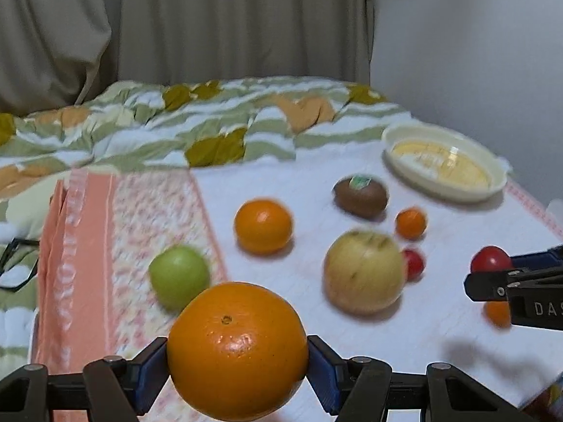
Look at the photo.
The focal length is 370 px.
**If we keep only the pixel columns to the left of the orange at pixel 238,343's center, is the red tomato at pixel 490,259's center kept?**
no

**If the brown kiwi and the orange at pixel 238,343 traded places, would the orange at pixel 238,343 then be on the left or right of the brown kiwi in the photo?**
right

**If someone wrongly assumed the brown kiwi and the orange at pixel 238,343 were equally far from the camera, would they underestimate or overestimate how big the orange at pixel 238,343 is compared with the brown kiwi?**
overestimate

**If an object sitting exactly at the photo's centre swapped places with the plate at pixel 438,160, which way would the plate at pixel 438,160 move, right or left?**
left

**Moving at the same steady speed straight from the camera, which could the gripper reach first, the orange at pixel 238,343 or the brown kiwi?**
the orange

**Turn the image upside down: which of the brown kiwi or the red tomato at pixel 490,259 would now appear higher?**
the red tomato

